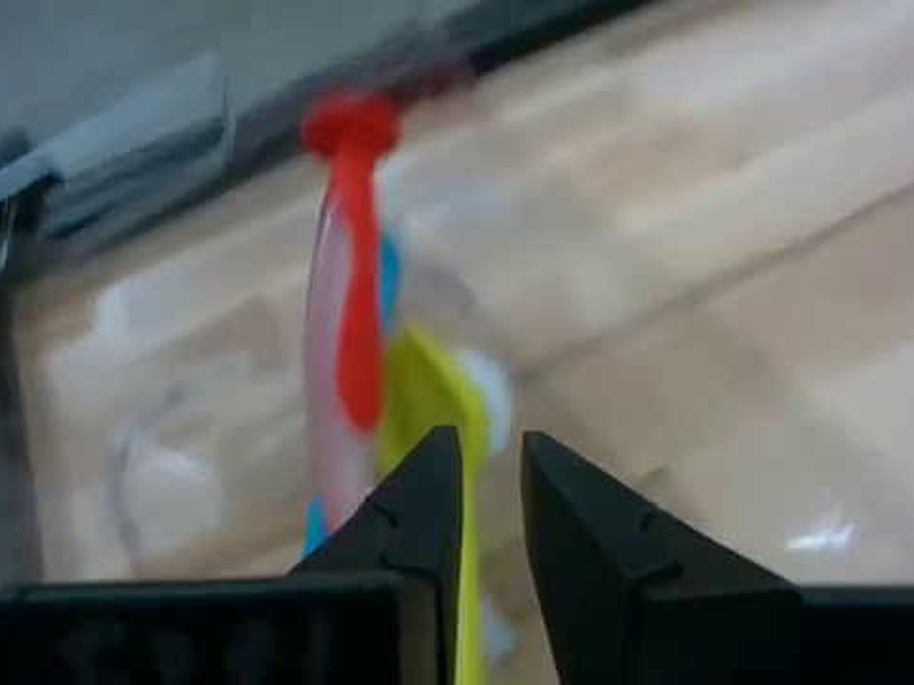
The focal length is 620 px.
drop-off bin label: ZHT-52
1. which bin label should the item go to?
It should go to the bin labelled ZHT-52.
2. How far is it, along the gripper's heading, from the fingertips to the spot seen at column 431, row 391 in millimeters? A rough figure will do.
The spot seen at column 431, row 391 is 42 mm ahead.
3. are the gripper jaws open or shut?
The jaws are open, with a gap between the tips.
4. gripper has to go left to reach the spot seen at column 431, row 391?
yes
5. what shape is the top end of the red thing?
Rounded and flared, like a knob
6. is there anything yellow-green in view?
Yes, there's a yellow-green item near the gripper jaws.
